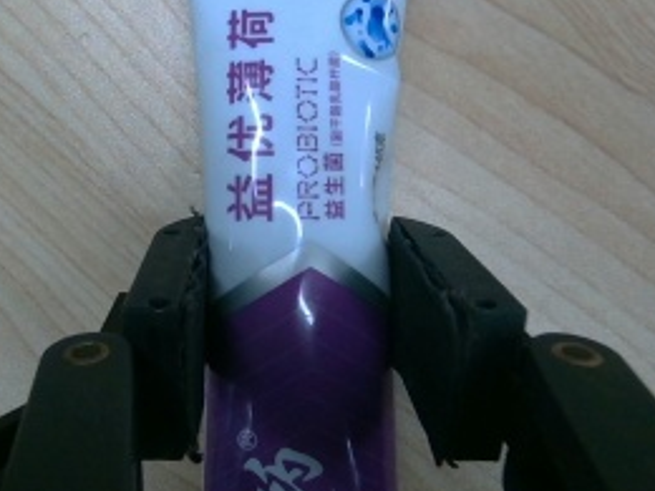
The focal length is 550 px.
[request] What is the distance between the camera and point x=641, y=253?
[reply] 122 mm
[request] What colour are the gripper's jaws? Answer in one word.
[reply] Black
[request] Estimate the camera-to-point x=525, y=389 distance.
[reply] 70 mm
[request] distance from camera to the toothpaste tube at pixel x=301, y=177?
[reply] 81 mm
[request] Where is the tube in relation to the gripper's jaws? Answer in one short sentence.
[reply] The tube is between the two jaws.
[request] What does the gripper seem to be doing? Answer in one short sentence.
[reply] It seems to be gripping a tube to pick it up or put it down.
